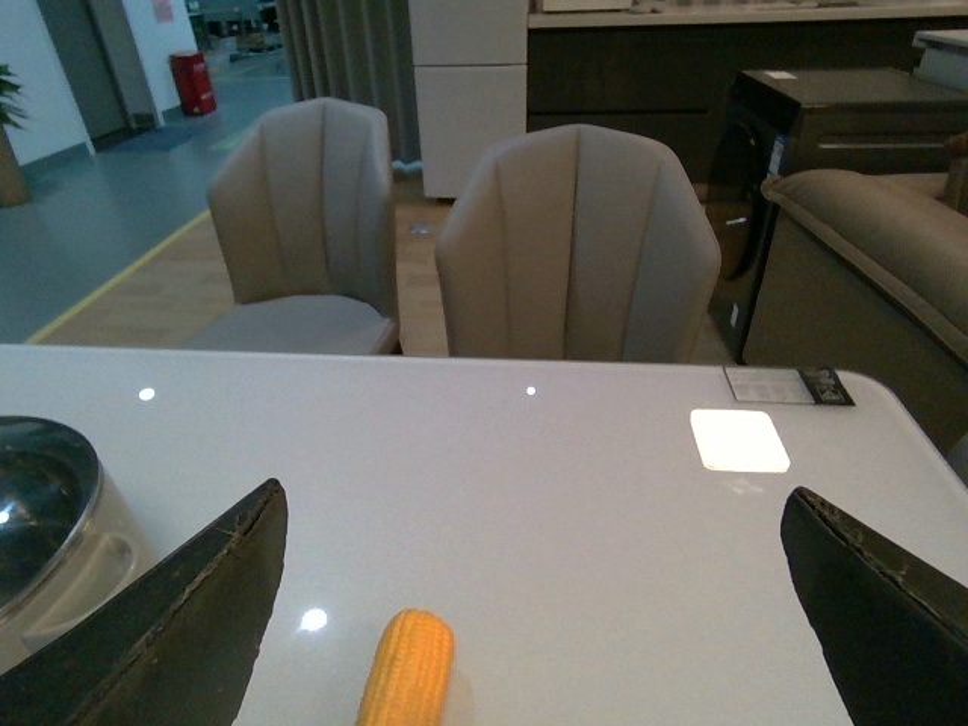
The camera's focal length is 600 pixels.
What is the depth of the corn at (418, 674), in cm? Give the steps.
True span ≈ 5.1 cm
Edges: (372, 663), (448, 682)
Span in pixels = sqrt((448 - 372)^2 + (682 - 663)^2) = 78 px
Depth = focal length * true span / span in pixels = 600 * 5.1 / 78 = 39.2 cm
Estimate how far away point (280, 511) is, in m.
0.096
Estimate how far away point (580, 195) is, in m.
0.995
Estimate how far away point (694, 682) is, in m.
0.436
